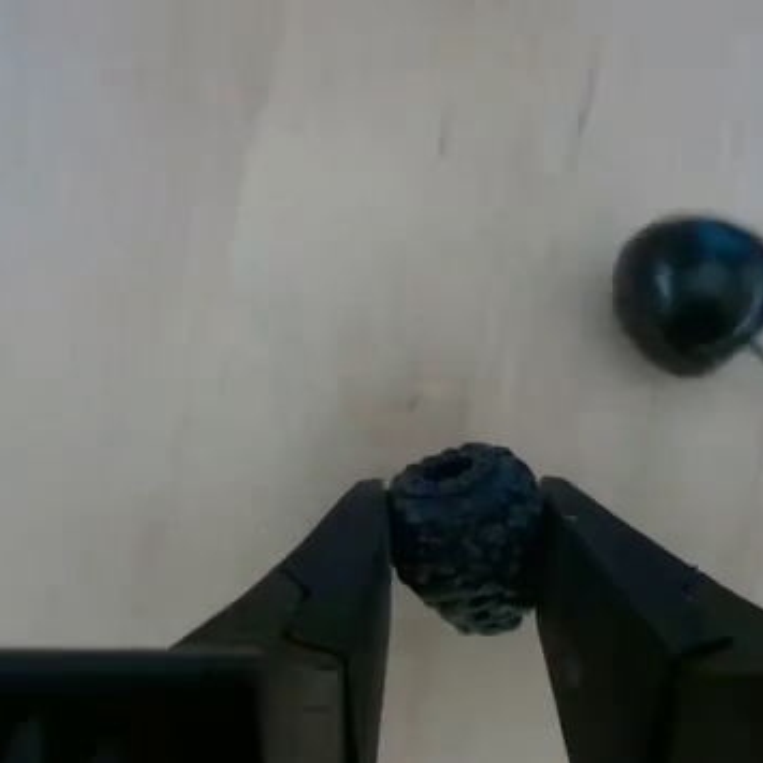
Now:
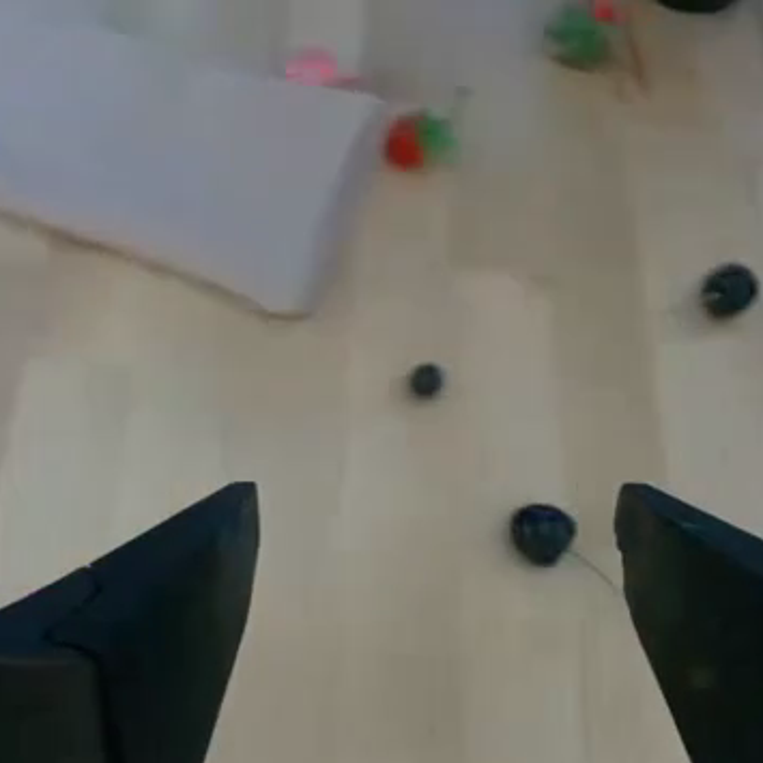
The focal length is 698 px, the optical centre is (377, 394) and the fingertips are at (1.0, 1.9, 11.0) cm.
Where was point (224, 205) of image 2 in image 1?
out of view
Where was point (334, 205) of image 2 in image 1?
out of view
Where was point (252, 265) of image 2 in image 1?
out of view
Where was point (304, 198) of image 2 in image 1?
out of view
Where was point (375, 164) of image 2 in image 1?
out of view
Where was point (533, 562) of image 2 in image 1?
[657, 361]
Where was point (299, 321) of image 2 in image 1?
out of view
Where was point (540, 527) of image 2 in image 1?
[699, 276]
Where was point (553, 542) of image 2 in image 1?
[722, 316]
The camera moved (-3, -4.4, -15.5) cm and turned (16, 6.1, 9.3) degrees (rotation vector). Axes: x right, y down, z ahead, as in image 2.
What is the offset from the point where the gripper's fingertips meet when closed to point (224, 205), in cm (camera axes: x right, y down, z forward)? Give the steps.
Same point in image 1: out of view, so can't triangulate
Estimated depth ≈ 32.0 cm
Right of the camera = (x - centre x) * depth / focal length = (224 - 377) * 32.0 / 698 = -7.0 cm
Down from the camera = (y - centre y) * depth / focal length = (205 - 394) * 32.0 / 698 = -8.7 cm
From the fingertips = (right, down, depth) - fingertips = (-7.0, -8.7, 32.0) - (1.0, 1.9, 11.0) = (-8.0, -10.6, 21.0) cm
Between the fingers? no
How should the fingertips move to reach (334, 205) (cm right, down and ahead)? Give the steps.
Same point in image 1: out of view, so can't triangulate
Estimated depth ≈ 31.7 cm
Right of the camera = (x - centre x) * depth / focal length = (334 - 377) * 31.7 / 698 = -2.0 cm
Down from the camera = (y - centre y) * depth / focal length = (205 - 394) * 31.7 / 698 = -8.6 cm
From the fingertips = (right, down, depth) - fingertips = (-2.0, -8.6, 31.7) - (1.0, 1.9, 11.0) = (-3.0, -10.5, 20.7) cm
Between the fingers? no
